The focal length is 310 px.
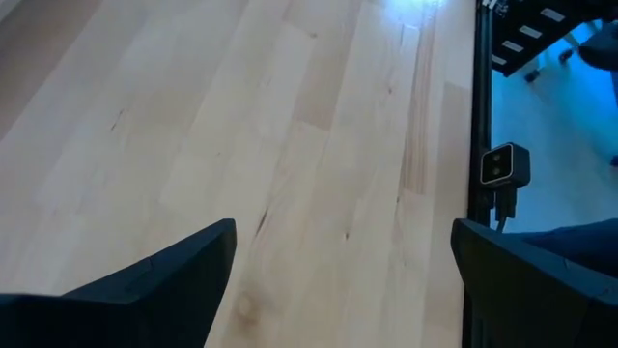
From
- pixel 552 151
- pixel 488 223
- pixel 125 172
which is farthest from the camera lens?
pixel 552 151

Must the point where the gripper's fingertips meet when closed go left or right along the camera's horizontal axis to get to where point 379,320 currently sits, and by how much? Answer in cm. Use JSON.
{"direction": "right", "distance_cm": 5.6}

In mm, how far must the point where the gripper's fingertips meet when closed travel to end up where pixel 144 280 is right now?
64

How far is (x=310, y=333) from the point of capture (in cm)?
28.5

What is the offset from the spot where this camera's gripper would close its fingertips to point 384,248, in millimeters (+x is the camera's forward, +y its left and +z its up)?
(222, -67, -57)

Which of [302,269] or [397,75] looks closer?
[302,269]

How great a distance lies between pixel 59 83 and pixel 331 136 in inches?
10.93

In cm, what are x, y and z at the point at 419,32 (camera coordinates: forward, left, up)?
(45.4, -15.8, 21.2)

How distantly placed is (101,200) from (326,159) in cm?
22.0

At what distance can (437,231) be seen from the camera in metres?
0.355

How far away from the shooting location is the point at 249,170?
320 mm

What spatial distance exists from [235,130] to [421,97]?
0.248 metres

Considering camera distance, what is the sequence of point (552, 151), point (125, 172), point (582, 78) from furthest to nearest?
point (582, 78), point (552, 151), point (125, 172)

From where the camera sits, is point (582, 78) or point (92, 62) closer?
point (92, 62)

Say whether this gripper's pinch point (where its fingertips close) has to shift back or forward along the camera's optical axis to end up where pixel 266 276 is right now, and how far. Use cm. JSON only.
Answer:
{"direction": "forward", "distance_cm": 18.2}

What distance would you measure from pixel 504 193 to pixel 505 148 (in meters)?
0.053

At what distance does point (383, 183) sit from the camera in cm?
35.6

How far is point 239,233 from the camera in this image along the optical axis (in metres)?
0.298

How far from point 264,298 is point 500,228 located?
0.271m

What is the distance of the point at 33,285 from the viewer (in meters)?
0.245

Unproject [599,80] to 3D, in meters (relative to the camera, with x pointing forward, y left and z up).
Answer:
(1.958, -1.818, 0.612)

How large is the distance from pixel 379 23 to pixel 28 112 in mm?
419

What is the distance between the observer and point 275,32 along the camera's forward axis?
0.386 m

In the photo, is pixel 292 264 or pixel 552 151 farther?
pixel 552 151

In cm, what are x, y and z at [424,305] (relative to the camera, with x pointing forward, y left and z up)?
(32.2, -11.7, -13.3)

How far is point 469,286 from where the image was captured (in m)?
0.093

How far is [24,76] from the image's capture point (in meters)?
0.294
